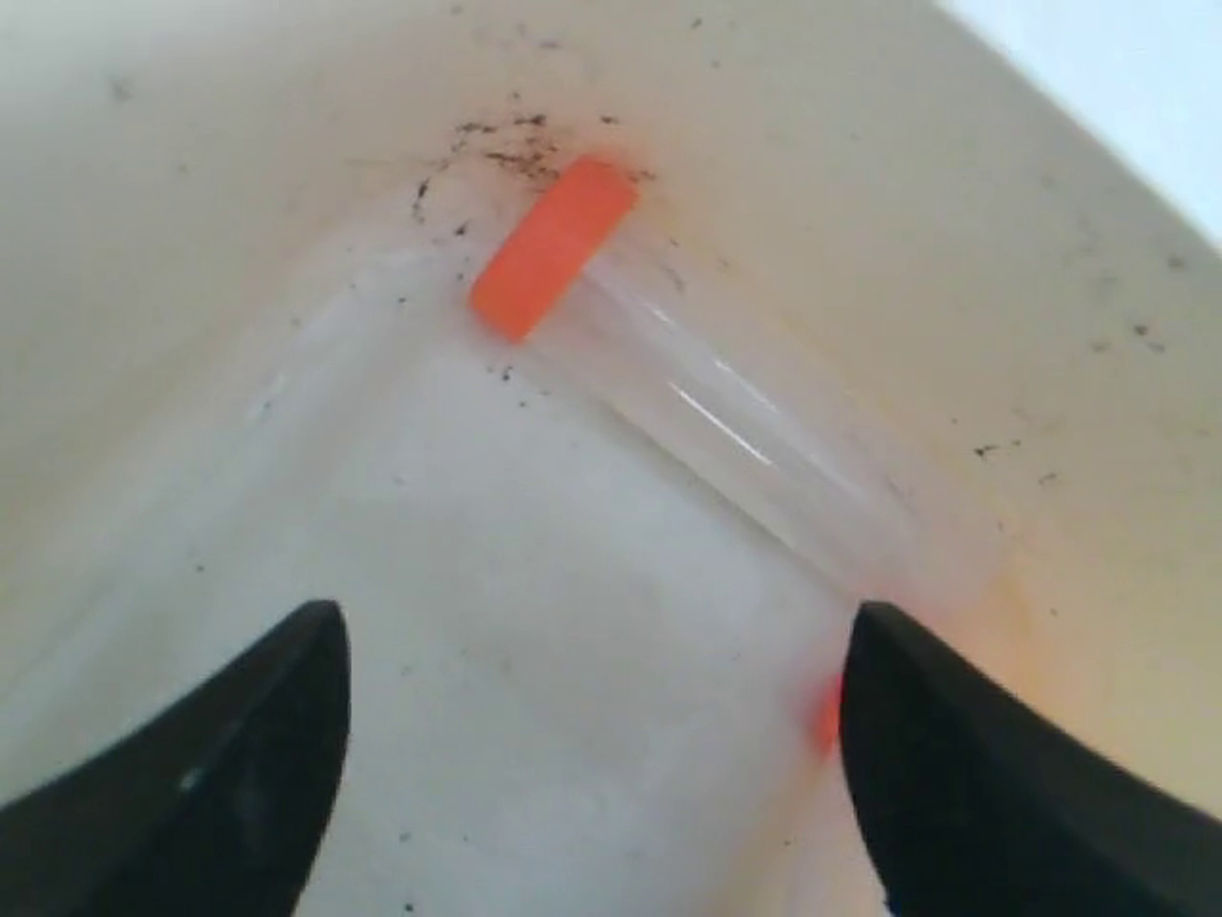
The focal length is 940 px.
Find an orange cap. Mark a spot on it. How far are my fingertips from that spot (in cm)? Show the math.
Where the fingertips would meet: pixel (603, 667), depth ≈ 12.0 cm
Orange cap: pixel (579, 211), depth ≈ 16.9 cm
Ahead = object depth − fingertip depth = 16.9 − 12.0 = 4.9 cm
Right of the fingertips ≈ -0.5 cm
Down from the fingertips ≈ -6.9 cm
Distance = √(ahead² + right² + down²) = √(4.9² + (-0.5)² + (-6.9)²) = 8.5 cm
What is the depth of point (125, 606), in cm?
15.7
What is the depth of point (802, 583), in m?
0.179
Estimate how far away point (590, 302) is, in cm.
17.8
